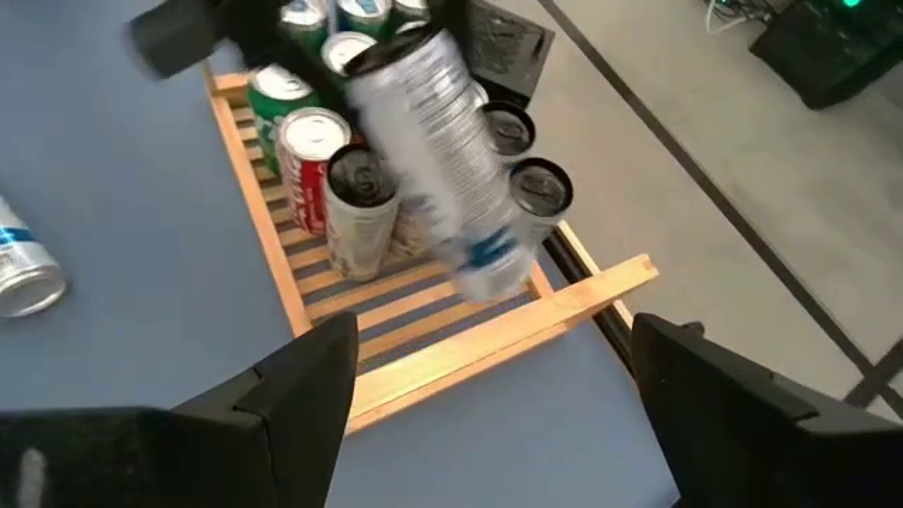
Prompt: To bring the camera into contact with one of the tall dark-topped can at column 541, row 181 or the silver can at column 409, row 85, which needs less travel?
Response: the silver can

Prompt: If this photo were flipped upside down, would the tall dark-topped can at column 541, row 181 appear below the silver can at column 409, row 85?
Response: no

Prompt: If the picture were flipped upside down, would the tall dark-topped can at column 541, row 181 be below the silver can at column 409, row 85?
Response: no

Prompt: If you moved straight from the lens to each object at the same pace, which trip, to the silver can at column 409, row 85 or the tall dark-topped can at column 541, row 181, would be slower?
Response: the tall dark-topped can

